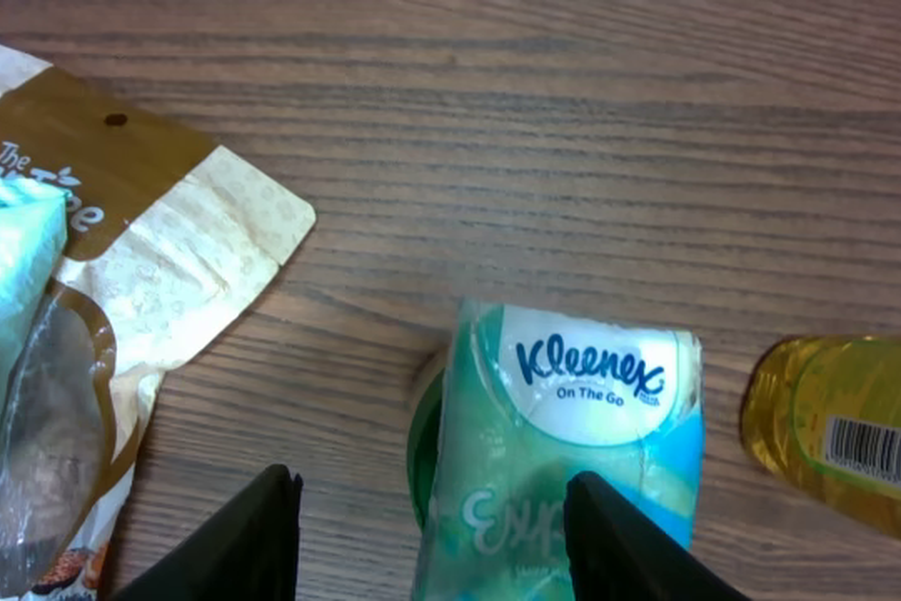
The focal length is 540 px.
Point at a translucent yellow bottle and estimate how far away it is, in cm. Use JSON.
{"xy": [865, 406], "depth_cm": 16.7}
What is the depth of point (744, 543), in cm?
21.9
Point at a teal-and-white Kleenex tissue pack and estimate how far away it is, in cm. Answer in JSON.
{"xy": [573, 394], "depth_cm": 10.3}
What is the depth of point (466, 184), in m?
0.217
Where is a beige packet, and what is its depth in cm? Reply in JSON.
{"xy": [191, 226], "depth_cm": 18.0}
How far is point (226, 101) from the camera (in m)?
0.211
